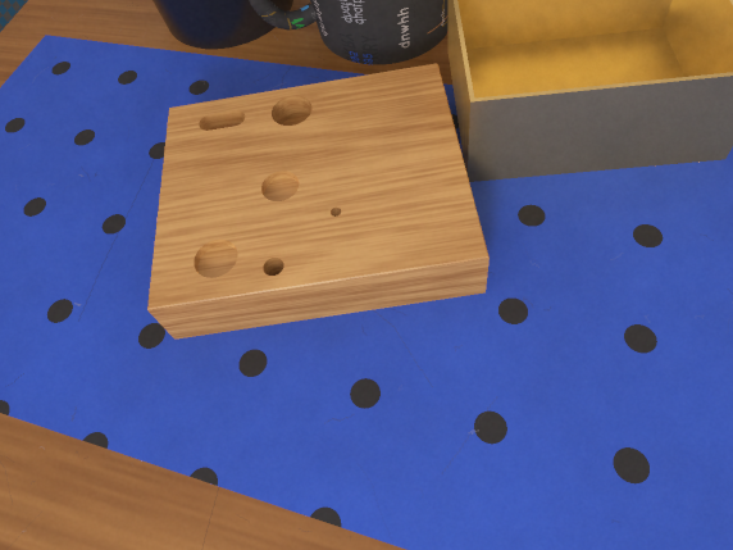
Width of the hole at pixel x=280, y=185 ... 1.7 centimetres
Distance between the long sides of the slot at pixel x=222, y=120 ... 1.1 centimetres
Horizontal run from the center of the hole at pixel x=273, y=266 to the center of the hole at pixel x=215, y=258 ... 2.5 centimetres
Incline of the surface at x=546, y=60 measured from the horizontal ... 0°
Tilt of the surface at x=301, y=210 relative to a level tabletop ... 0°
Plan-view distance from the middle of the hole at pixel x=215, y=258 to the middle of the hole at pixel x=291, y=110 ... 8.5 centimetres
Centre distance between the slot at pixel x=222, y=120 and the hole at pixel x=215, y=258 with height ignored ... 7.9 centimetres
